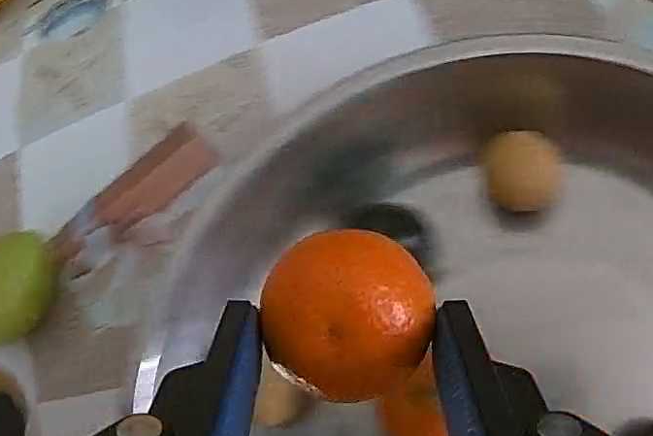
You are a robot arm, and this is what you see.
Operator: Relative to the orange at 345,306, which way is the green fruit at 6,285 in the photo: right or left?
Robot: Left.
Operator: Relative to the orange at 345,306, is the green fruit at 6,285 closer to or farther from the camera?
Robot: Farther.
Operator: Is the measured width of the orange at 345,306 above 1 in?
Robot: Yes.
